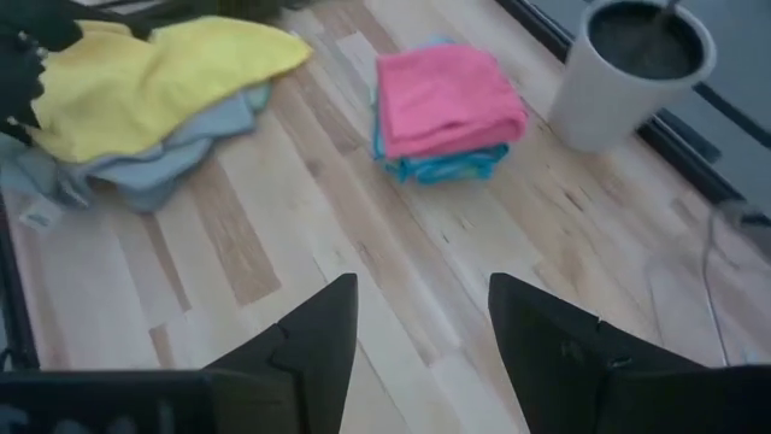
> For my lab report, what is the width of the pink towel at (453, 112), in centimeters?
I'd say 14.9 centimeters.
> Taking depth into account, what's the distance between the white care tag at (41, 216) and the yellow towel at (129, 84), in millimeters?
roughly 175 millimeters
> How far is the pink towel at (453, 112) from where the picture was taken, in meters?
Depth: 0.421 meters.
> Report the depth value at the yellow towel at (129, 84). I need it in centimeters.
It's roughly 45.7 centimeters from the lens.
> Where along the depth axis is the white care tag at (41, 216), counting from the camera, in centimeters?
Estimated at 41.8 centimeters.
